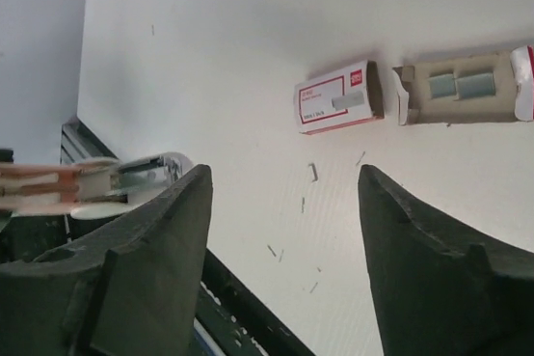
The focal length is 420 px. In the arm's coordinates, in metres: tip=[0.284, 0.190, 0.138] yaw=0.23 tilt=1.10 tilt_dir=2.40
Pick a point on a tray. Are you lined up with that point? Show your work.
Tray: at (509, 91)
Where the gripper would land, going straight down: (454, 144)
Error right in the picture ≈ 0.030 m
Error up in the picture ≈ 0.030 m
Picture right, in the arm's axes = (cos(yaw), sin(yaw)) = (cos(0.23), sin(0.23)) = (0.974, 0.228)
Picture up, in the arm's axes = (-sin(yaw), cos(yaw)) = (-0.228, 0.974)
Move = error right × picture right + error up × picture up = 0.030 × (0.974, 0.228) + 0.030 × (-0.228, 0.974) = (0.022, 0.036) m
New position = tip + move = (0.284, 0.190) + (0.022, 0.036) = (0.306, 0.226) m
Distance to move = √(0.022² + 0.036²) = 0.042 m
Lined up (within 0.02 m)? 0.042 ≥ 0.02, so no
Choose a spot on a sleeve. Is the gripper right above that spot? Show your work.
Sleeve: at (338, 95)
Where the gripper would land, going straight down: (454, 144)
Error right in the picture ≈ -0.075 m
Error up in the picture ≈ 0.028 m
Picture right, in the arm's axes = (cos(yaw), sin(yaw)) = (cos(0.23), sin(0.23)) = (0.974, 0.228)
Picture up, in the arm's axes = (-sin(yaw), cos(yaw)) = (-0.228, 0.974)
Move = error right × picture right + error up × picture up = -0.075 × (0.974, 0.228) + 0.028 × (-0.228, 0.974) = (-0.079, 0.010) m
New position = tip + move = (0.284, 0.190) + (-0.079, 0.010) = (0.205, 0.200) m
Distance to move = √((-0.079)² + 0.010²) = 0.080 m
Lined up (within 0.02 m)? 0.080 ≥ 0.02, so no
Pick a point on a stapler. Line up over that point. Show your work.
Stapler: at (61, 182)
Where the gripper would land, going straight down: (454, 144)
Error right in the picture ≈ -0.118 m
Error up in the picture ≈ -0.016 m
Picture right, in the arm's axes = (cos(yaw), sin(yaw)) = (cos(0.23), sin(0.23)) = (0.974, 0.228)
Picture up, in the arm's axes = (-sin(yaw), cos(yaw)) = (-0.228, 0.974)
Move = error right × picture right + error up × picture up = -0.118 × (0.974, 0.228) + (-0.016) × (-0.228, 0.974) = (-0.111, -0.042) m
New position = tip + move = (0.284, 0.190) + (-0.111, -0.042) = (0.173, 0.148) m
Distance to move = √((-0.111)² + (-0.042)²) = 0.119 m
Lined up before the move (within 0.02 m)? 0.119 ≥ 0.02, so no
